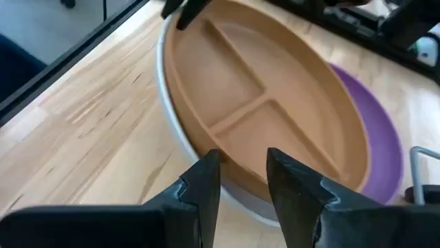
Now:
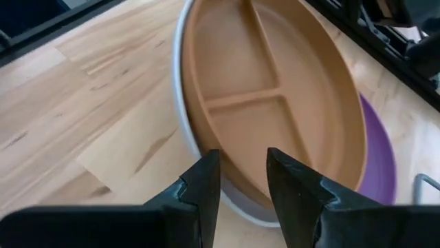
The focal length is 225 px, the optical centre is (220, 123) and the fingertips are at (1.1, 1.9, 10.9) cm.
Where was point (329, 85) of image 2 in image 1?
[311, 80]
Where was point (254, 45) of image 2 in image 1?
[229, 60]
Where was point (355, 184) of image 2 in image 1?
[361, 177]
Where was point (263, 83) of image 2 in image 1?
[250, 92]
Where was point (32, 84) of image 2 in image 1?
[21, 146]
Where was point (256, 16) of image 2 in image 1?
[221, 33]
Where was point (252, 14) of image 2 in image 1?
[217, 32]
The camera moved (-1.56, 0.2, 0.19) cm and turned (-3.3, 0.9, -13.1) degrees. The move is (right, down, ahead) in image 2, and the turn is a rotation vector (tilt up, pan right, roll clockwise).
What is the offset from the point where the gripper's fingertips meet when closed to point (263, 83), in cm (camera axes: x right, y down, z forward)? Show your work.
Match in image 1: (250, 92)
Lens distortion: small
With the camera's turn undone = (250, 92) rotated by (3.3, -0.9, 13.1) degrees = (254, 86)
Parallax in x = 254 - 263 = -9 px, too small to triangulate
Estimated depth ≈ 17.1 cm
Right of the camera = (x - centre x) · depth / focal length = (263 - 220) · 17.1 / 225 = 3.3 cm
Down from the camera = (y - centre y) · depth / focal length = (83 - 123) · 17.1 / 225 = -3.0 cm
Offset = (right, down, depth) - fingertips = (3.3, -3.0, 17.1) - (1.1, 1.9, 10.9) = (2.2, -4.9, 6.2) cm
Would the fingertips close on that exact spot? no
